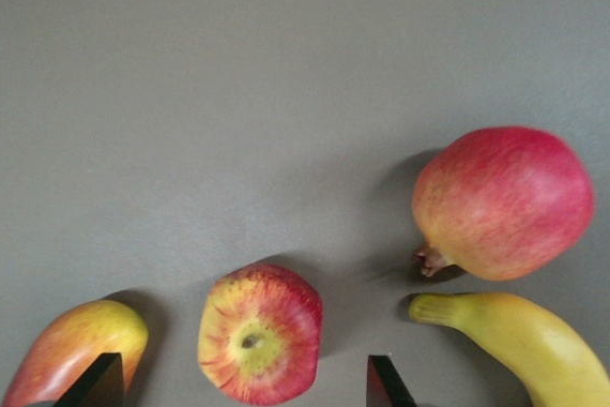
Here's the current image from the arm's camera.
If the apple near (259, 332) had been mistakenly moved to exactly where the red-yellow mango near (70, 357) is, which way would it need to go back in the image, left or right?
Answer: Right.
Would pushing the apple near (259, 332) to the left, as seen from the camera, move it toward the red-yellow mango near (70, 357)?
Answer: Yes.
